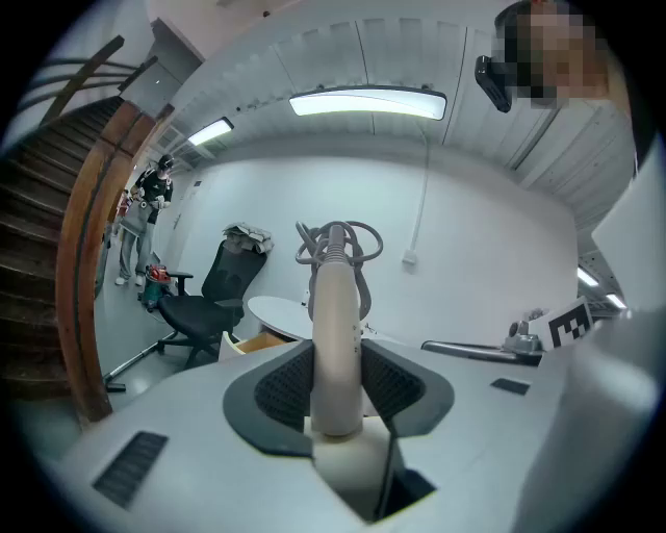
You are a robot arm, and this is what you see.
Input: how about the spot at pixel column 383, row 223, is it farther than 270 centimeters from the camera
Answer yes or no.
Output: no
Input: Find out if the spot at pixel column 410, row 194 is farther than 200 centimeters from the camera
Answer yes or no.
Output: no
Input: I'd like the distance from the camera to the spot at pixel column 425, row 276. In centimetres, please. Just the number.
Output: 101.1
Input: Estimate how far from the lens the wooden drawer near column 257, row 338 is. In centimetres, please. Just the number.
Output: 67.0
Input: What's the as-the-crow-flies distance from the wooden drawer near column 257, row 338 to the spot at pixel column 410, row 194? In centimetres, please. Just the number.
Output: 144.2
